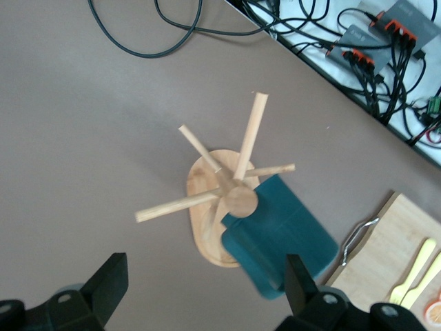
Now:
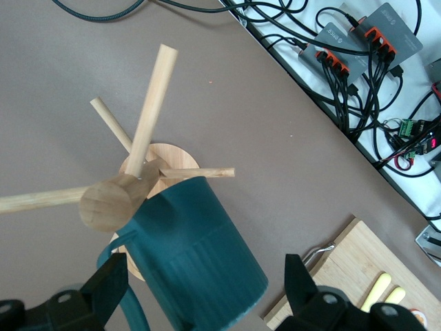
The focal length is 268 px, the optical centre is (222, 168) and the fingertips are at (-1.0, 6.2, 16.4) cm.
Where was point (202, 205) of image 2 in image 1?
[285, 194]
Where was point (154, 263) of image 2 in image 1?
[257, 239]
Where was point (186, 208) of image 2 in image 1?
[275, 198]
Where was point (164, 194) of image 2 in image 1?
[258, 190]
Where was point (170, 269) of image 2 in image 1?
[269, 243]
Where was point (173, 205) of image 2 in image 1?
[265, 198]
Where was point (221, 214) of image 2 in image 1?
[297, 200]
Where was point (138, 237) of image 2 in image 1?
[244, 222]
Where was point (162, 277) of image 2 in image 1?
[264, 248]
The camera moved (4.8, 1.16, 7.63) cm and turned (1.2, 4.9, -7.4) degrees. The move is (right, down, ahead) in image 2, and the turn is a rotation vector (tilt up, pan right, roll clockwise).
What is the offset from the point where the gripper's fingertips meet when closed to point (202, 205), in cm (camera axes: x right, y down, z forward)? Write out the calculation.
In image 1: (285, 194)
Lens distortion: small
With the camera's turn undone = (285, 194) rotated by (-1.2, -4.9, 7.4) degrees = (257, 206)
Shift in x = 257 - 202 = 55 px
Pixels from centre = 257 - 222 = 35 px
Depth = (focal length * move right - pixels from centre * move ahead) / shift = (268 * 4.8 - 35 * 7.63) / 55 = (1286.4 - 267.05) / 55 = 1019.35 / 55 = 18.5 cm
Right of the camera = (x - centre x) * depth / focal length = (202 - 222) * 18.5 / 268 = -1.4 cm
Down from the camera = (y - centre y) * depth / focal length = (205 - 168) * 18.5 / 268 = 2.6 cm
From the fingertips = (right, down, depth) - fingertips = (-1.4, 2.6, 18.5) - (-1.0, 6.2, 16.4) = (-0.4, -3.6, 2.1) cm
Between the fingers? no
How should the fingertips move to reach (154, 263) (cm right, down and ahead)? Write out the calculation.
In image 1: (257, 239)
Lens distortion: small
With the camera's turn undone = (257, 239) rotated by (-1.2, -4.9, 7.4) degrees = (224, 247)
Shift in x = 224 - 154 = 70 px
Pixels from centre = 224 - 222 = 2 px
Depth = (focal length * move right - pixels from centre * move ahead) / shift = (268 * 4.8 - 2 * 7.63) / 70 = (1286.4 - 15.26) / 70 = 1271.14 / 70 = 18.2 cm
Right of the camera = (x - centre x) * depth / focal length = (154 - 222) * 18.2 / 268 = -4.6 cm
Down from the camera = (y - centre y) * depth / focal length = (263 - 168) * 18.2 / 268 = 6.5 cm
From the fingertips = (right, down, depth) - fingertips = (-4.6, 6.5, 18.2) - (-1.0, 6.2, 16.4) = (-3.6, 0.3, 1.8) cm
Between the fingers? no
